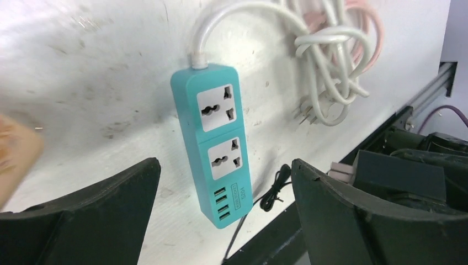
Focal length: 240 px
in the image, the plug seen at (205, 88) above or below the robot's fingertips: Above.
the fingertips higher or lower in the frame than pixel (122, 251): Higher.
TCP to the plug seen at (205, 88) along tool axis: 2.5 inches.
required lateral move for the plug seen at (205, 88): Left.
